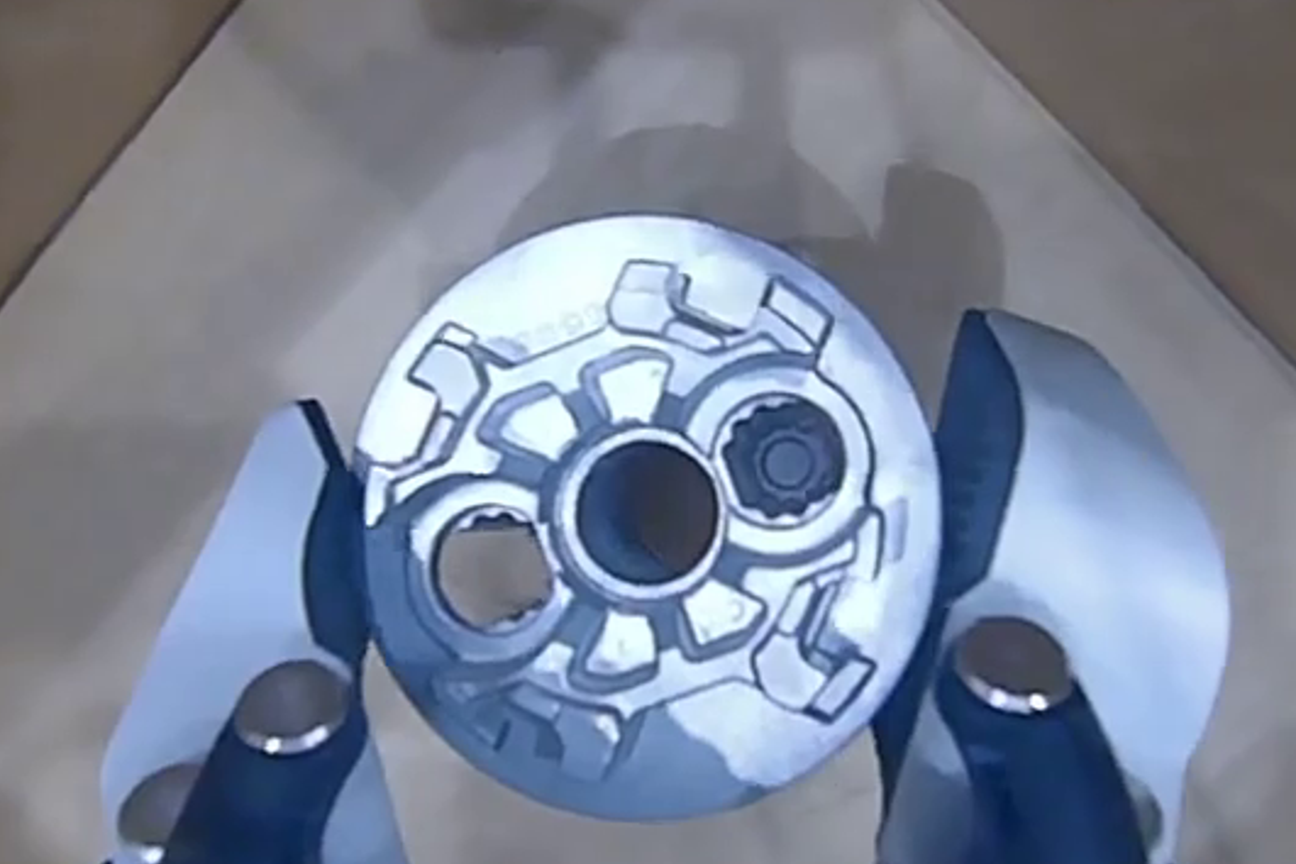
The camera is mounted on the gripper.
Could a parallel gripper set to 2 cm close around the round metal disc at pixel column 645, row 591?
No
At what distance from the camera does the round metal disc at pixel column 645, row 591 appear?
About 0.10 m
